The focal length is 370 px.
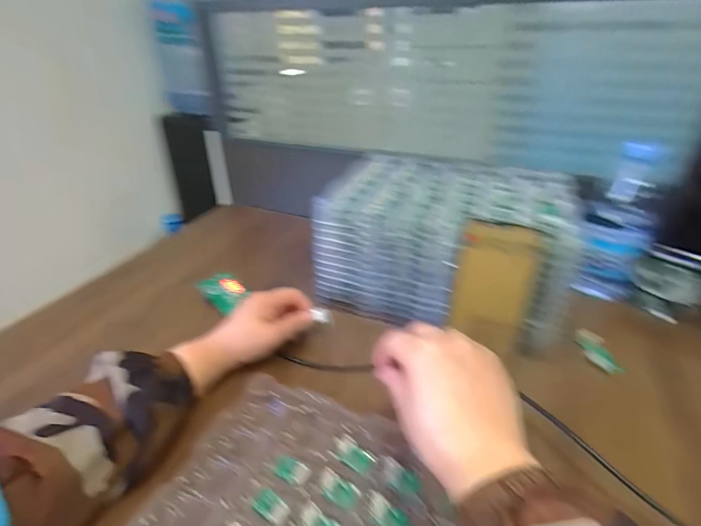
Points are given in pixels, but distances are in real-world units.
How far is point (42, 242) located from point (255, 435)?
2.698 ft

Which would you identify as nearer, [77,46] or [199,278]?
[199,278]

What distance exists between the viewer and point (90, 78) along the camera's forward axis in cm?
127.4

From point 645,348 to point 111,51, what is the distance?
59.46 inches

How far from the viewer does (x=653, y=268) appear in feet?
1.58

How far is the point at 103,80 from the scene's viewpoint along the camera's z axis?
4.154 ft

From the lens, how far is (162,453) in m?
0.31

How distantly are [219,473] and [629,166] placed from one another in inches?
21.32

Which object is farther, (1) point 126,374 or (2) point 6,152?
(2) point 6,152

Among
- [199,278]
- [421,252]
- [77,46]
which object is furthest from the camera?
[77,46]

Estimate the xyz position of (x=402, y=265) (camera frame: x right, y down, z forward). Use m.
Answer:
(0.058, 0.002, 0.417)

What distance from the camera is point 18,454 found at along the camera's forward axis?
0.820ft

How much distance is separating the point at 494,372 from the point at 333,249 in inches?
9.88

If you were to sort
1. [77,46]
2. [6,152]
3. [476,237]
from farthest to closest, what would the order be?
1. [77,46]
2. [6,152]
3. [476,237]

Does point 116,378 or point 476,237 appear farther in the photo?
point 476,237

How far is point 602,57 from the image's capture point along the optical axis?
0.44 m

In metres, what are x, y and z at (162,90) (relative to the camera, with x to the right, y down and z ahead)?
(-0.593, -0.545, 1.184)

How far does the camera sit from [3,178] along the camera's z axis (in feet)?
2.64

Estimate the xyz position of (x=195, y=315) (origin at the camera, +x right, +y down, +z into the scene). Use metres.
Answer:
(-0.197, 0.067, 0.476)

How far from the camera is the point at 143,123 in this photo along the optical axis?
133.2cm

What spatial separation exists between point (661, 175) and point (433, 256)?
28.9cm

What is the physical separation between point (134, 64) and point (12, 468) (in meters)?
1.28

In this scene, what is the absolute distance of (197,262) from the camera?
555mm
